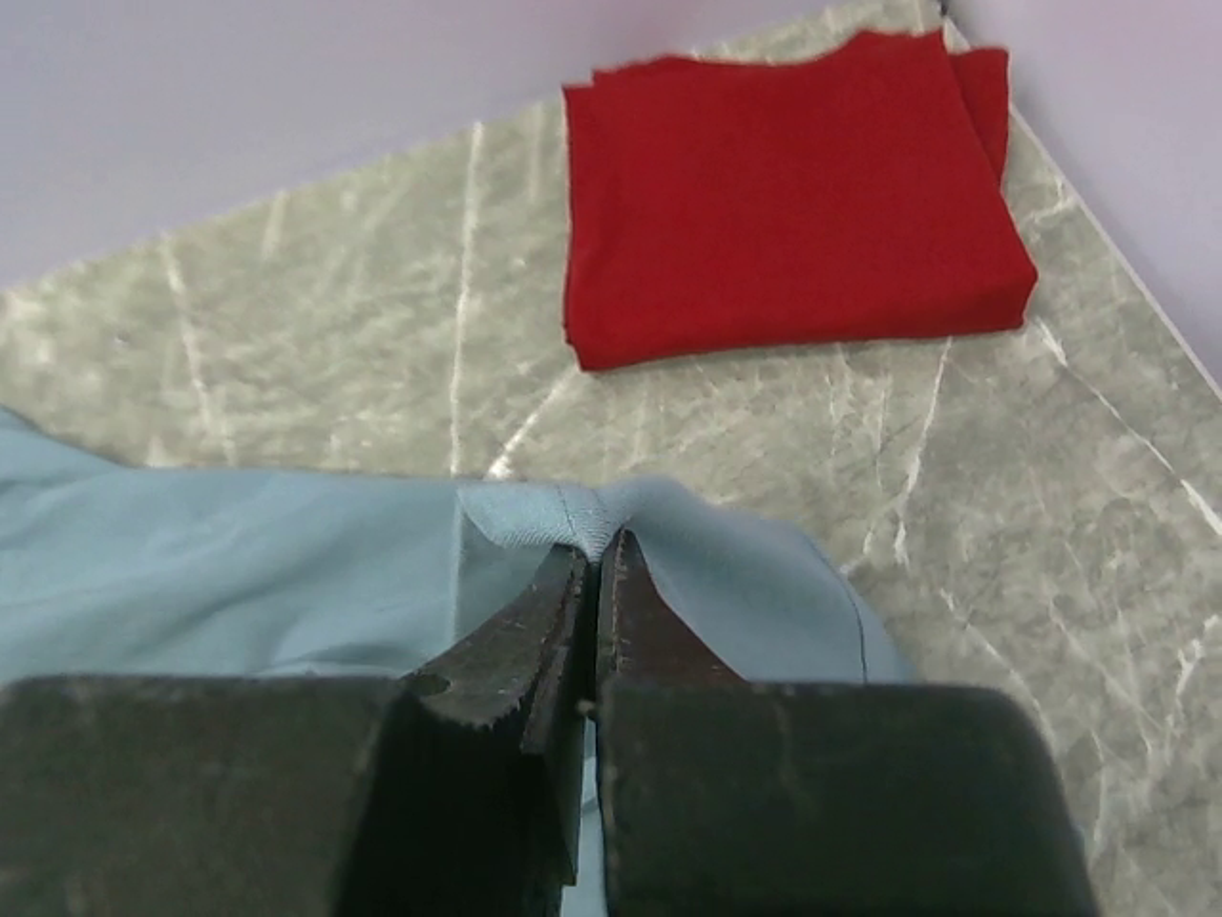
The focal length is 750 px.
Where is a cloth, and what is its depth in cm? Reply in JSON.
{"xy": [760, 205], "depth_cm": 43.7}
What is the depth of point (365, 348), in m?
0.470
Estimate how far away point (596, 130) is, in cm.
47.7
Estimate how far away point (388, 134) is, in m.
0.525
